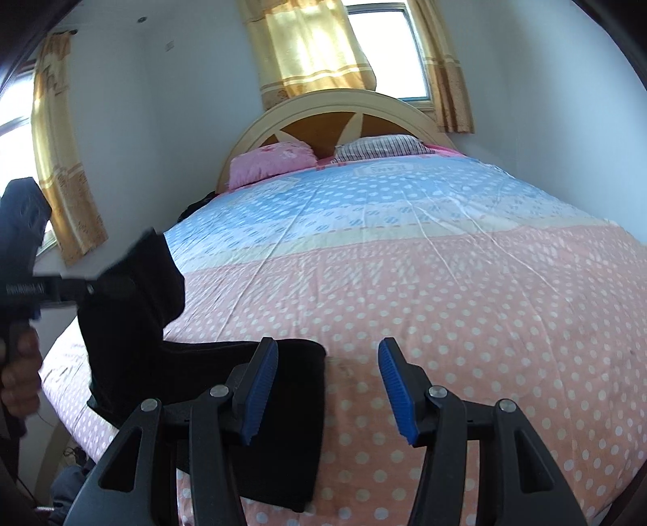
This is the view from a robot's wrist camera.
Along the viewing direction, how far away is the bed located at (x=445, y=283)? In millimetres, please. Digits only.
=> 280
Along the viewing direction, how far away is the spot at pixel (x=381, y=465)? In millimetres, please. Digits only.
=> 135
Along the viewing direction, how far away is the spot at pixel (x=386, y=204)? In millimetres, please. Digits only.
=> 594
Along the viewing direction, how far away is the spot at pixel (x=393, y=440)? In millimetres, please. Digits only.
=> 148
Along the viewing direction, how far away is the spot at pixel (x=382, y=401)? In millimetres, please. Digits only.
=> 176
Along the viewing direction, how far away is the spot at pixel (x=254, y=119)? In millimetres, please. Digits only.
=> 1628
